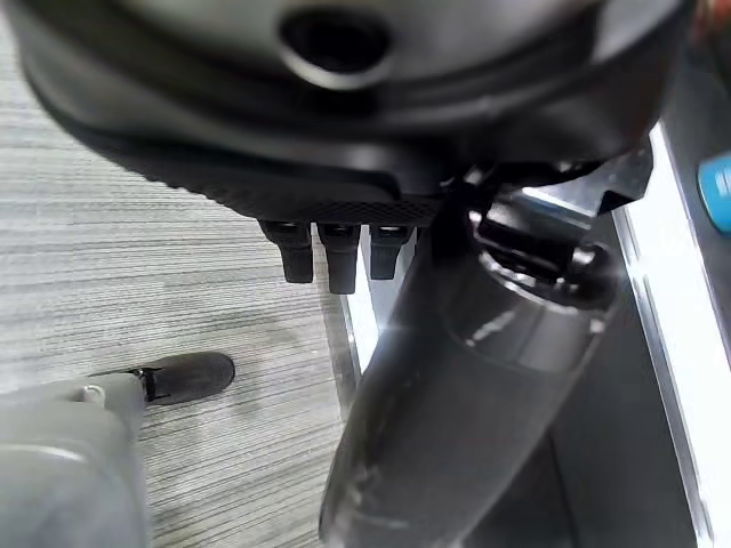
The distance from the camera to the spot at <218, 193> is 0.07 meters.
The direct distance between the spot at <297, 464> and the spot at <227, 493> works out to 0.11 meters.
The additional distance from the camera to the spot at <689, 168>, beyond the spot at <441, 481>, is 0.21 meters.
The spot at <297, 464> sits 0.57 meters from the camera.
The camera sees the spot at <198, 500> at a depth of 0.51 meters.
The spot at <372, 191> lies at roughly 0.07 meters from the camera.
